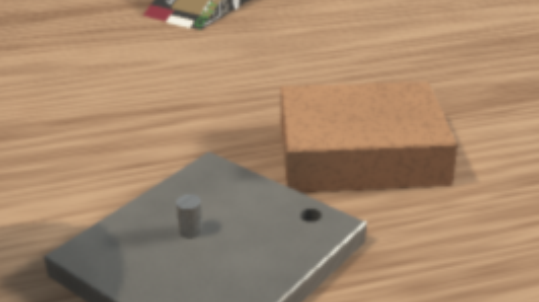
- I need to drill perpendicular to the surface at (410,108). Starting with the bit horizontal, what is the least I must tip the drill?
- Roughly 90 degrees.
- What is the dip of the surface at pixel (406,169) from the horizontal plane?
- Roughly 90 degrees.
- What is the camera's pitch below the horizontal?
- Roughly 33 degrees.
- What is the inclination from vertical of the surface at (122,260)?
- Roughly 90 degrees.
